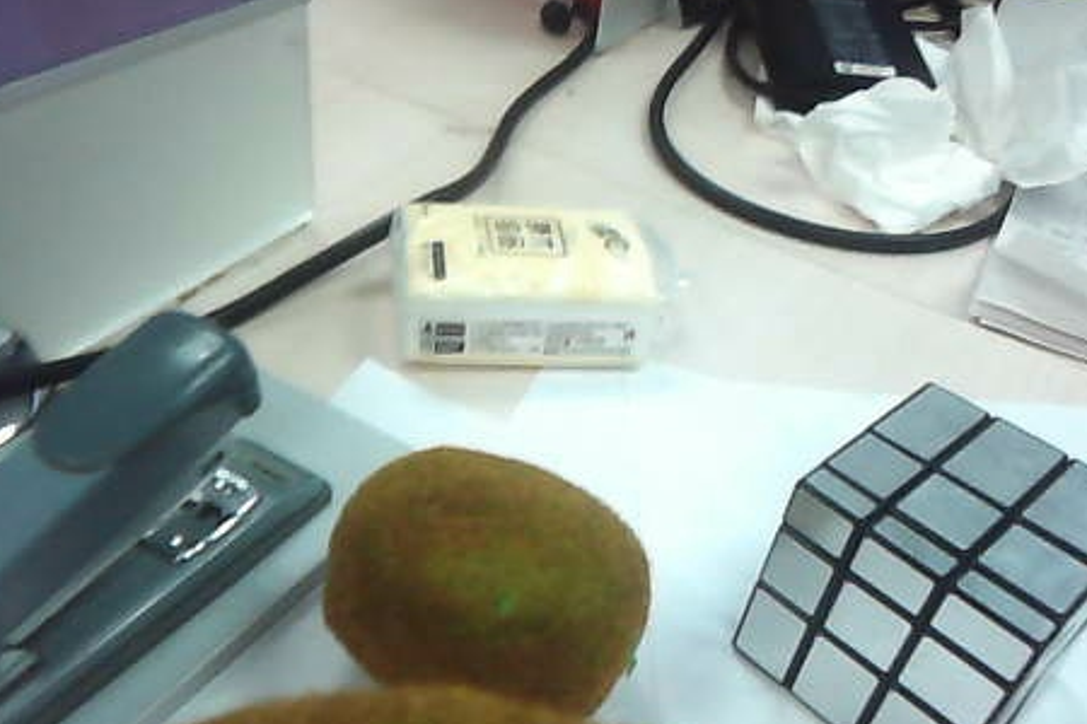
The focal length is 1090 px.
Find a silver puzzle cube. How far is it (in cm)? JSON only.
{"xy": [940, 558], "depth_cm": 21.7}
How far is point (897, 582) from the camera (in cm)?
22.1
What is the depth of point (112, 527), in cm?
22.6
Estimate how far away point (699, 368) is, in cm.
35.2
